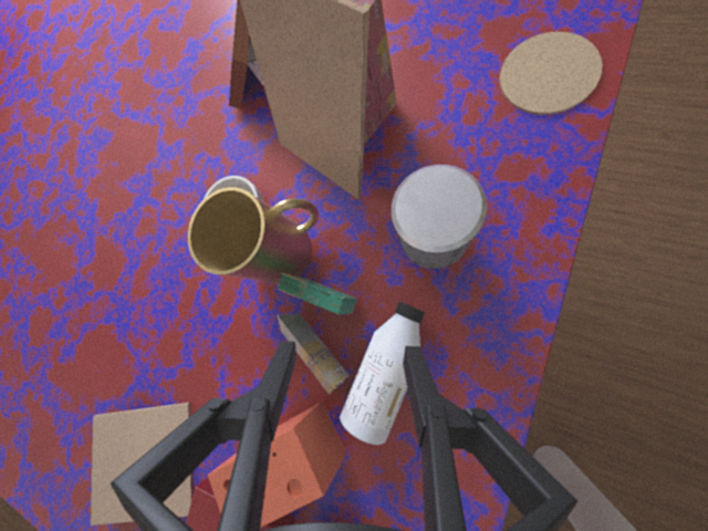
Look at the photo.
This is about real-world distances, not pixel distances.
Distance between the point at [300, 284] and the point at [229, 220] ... 116 mm
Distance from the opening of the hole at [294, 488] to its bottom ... 4 mm
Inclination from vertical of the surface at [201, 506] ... 90 degrees
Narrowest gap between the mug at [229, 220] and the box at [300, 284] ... 7 mm
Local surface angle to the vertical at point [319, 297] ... 90 degrees
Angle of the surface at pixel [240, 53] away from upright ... 49 degrees
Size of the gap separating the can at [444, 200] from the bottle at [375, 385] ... 46 mm
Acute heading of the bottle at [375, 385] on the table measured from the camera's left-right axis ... 67 degrees
